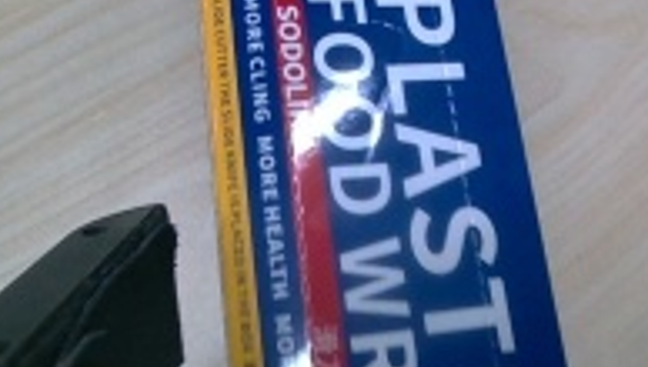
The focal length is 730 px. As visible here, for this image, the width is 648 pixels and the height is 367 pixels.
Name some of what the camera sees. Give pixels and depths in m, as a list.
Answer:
- box [402, 211]: 0.108 m

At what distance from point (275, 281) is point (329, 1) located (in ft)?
0.151

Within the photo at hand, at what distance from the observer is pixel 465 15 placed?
119mm

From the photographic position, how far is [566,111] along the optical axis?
0.587ft

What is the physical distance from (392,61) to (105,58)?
8.3 cm

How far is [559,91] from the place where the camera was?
180 mm

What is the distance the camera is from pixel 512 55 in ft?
0.598

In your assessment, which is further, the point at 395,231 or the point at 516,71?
the point at 516,71

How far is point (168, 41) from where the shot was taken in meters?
0.174

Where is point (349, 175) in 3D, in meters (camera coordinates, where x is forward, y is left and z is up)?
(0.109, -0.004, 0.001)

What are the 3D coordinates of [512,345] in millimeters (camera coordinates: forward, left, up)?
(104, -28, -24)

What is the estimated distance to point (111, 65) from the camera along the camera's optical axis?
17.1 cm

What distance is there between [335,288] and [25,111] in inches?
3.79

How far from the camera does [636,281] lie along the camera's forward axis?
0.167 meters

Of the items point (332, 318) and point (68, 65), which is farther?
point (68, 65)

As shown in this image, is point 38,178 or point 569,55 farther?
point 569,55

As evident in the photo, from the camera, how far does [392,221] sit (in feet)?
0.352
